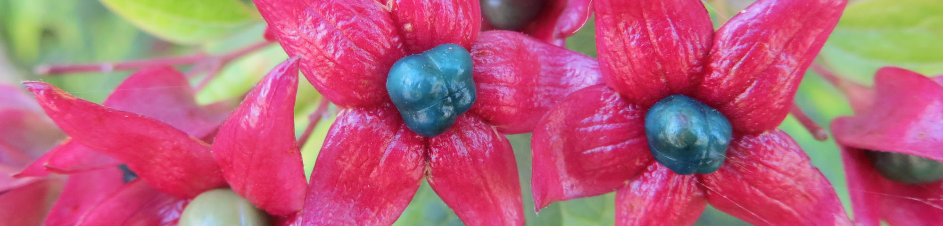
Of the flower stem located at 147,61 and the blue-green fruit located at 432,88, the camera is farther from the flower stem.
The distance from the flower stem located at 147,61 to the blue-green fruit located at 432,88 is five centimetres.
